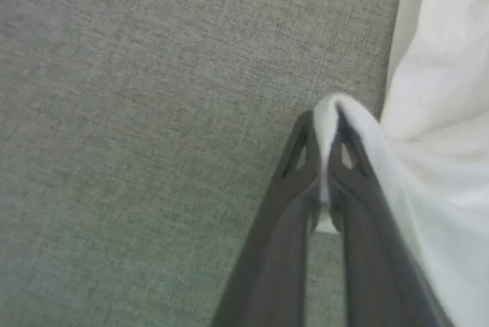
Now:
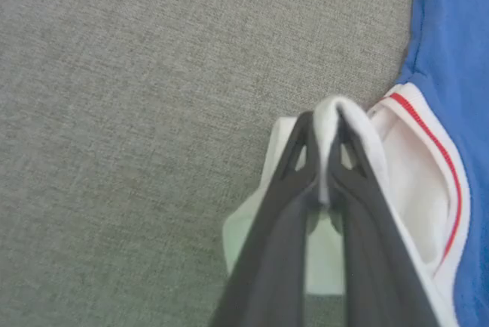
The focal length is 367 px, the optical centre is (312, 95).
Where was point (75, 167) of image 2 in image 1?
[219, 3]
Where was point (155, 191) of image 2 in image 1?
[297, 33]
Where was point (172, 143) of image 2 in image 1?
out of view
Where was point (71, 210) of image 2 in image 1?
[218, 44]
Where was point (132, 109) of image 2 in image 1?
out of view
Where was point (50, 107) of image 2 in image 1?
out of view
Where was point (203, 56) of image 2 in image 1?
out of view
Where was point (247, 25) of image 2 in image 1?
out of view
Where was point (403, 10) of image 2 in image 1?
out of view
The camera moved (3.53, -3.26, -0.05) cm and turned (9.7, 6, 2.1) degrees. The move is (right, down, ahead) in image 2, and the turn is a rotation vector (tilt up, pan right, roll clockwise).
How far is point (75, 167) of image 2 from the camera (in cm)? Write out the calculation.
Same point in image 1: (219, 3)
Lens distortion: small
Corrected for the turn = (219, 3) rotated by (-9.7, -6, -2.1) degrees = (178, 69)
Disparity in x = 178 - 75 = 103 px
Pixels from centre = 178 - 312 = -134 px
Depth = (focal length * move right - pixels from centre * move ahead) / disparity = (367 * 3.53 - (-134) * (-0.05)) / 103 = (1295.51 - 6.7) / 103 = 1288.81 / 103 = 12.5 cm
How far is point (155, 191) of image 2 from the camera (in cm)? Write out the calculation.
Same point in image 1: (297, 33)
Lens distortion: small
Corrected for the turn = (297, 33) rotated by (-9.7, -6, -2.1) degrees = (257, 97)
Disparity in x = 257 - 155 = 102 px
Pixels from centre = 257 - 312 = -55 px
Depth = (focal length * move right - pixels from centre * move ahead) / disparity = (367 * 3.53 - (-55) * (-0.05)) / 102 = (1295.51 - 2.75) / 102 = 1292.76 / 102 = 12.7 cm
